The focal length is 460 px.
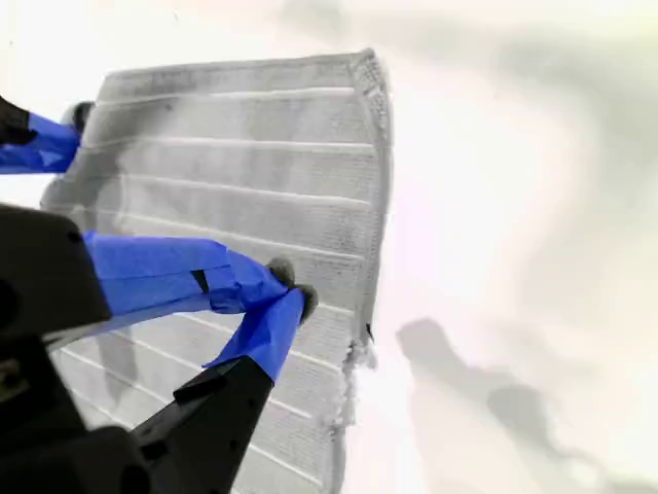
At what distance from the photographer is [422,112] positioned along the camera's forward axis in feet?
0.583

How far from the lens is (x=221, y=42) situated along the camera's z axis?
253 mm

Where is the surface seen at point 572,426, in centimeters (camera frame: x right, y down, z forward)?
(7.4, 5.6, 14.5)

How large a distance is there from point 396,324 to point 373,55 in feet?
0.359

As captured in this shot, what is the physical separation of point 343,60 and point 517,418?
0.154 metres

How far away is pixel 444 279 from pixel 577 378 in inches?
2.05

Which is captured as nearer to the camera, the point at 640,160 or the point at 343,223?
the point at 640,160

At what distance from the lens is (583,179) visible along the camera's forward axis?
0.144m

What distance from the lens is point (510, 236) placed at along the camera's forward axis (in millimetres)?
158

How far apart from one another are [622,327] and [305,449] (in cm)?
12.5

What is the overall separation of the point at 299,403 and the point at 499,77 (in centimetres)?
14.5

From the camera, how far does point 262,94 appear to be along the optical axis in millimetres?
222

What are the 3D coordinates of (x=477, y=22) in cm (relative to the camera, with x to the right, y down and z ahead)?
(5.0, -7.7, 16.1)

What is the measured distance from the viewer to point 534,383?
0.152 m

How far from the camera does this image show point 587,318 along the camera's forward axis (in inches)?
5.64

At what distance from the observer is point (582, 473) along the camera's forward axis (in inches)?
5.59

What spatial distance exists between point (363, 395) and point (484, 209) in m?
0.086

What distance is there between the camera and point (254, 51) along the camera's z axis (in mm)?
235

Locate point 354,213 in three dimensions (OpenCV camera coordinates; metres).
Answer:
(0.008, -0.013, 0.184)

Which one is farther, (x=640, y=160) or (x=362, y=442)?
(x=362, y=442)
